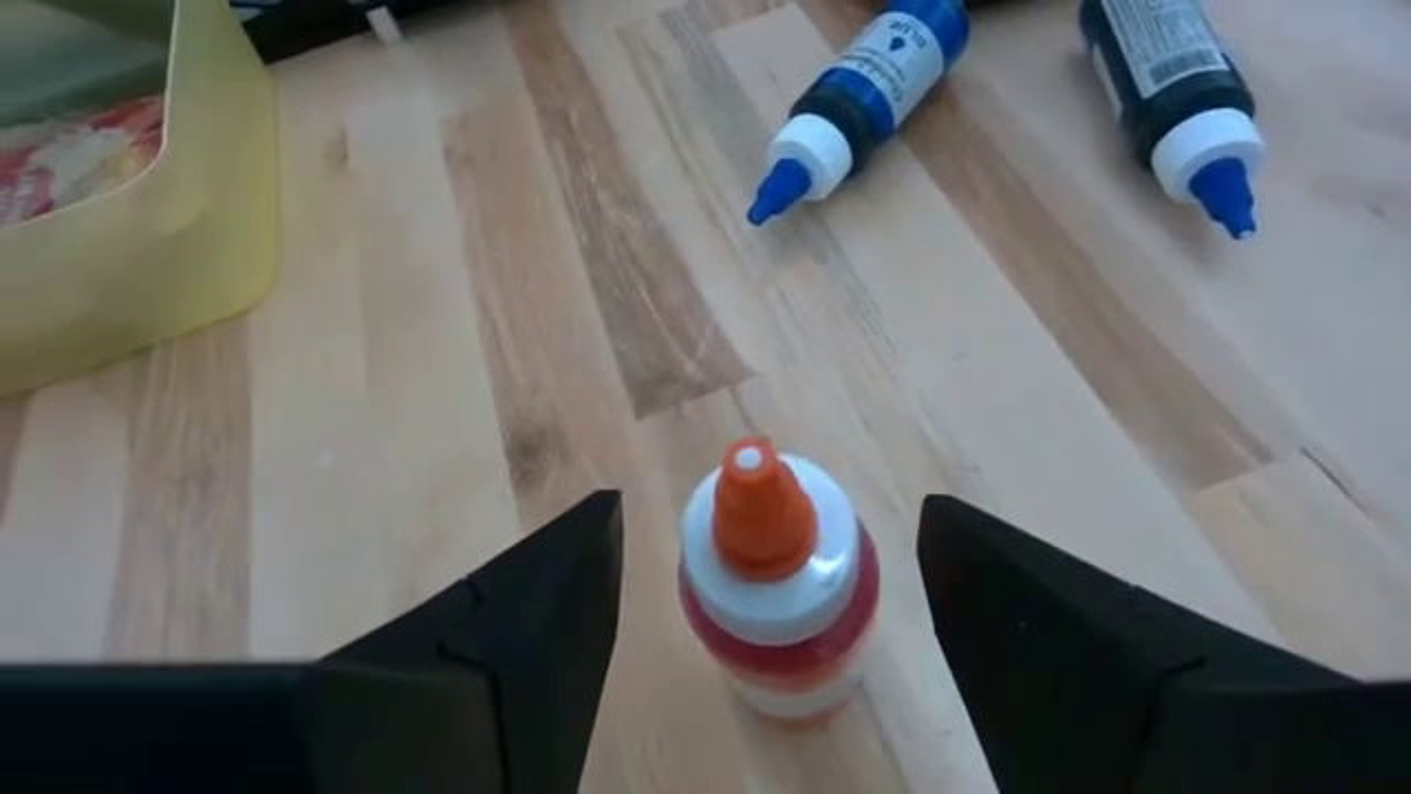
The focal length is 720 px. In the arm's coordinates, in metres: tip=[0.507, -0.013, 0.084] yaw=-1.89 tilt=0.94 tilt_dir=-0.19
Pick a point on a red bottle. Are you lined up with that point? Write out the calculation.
Red bottle: pixel (772, 576)
Where the gripper would land if lowered straight down: (778, 522)
Offset right in the image: about -0.001 m
Offset up in the image: about -0.011 m
Image right, in the arm's axes = (cos(yaw), sin(yaw)) = (cos(-1.89), sin(-1.89)) = (-0.314, -0.949)
Image up, in the arm's axes = (-sin(yaw), cos(yaw)) = (0.949, -0.314)
Move = offset right * image right + offset up * image up = -0.001 * (-0.314, -0.949) + (-0.011) * (0.949, -0.314) = (-0.010, 0.004) m
Target = tip + move = (0.507, -0.013) + (-0.010, 0.004) = (0.497, -0.009) m
Distance to move = sqrt((-0.010)^2 + 0.004^2) = 0.011 m
Lined up (within 0.02 m)? 0.011 < 0.02, so yes
